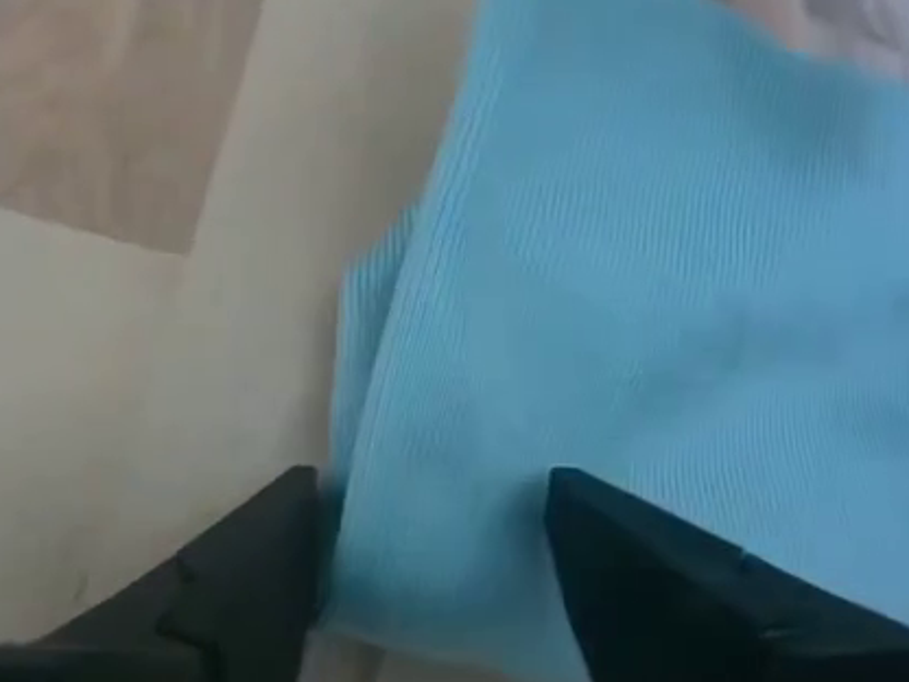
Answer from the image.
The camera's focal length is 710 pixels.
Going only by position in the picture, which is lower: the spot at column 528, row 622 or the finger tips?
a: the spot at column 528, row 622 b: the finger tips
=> a
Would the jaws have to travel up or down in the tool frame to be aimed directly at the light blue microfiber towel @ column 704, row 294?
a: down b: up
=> b
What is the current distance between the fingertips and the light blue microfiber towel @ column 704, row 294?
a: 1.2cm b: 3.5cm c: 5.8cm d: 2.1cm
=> c
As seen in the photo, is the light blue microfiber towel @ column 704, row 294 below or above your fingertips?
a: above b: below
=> a
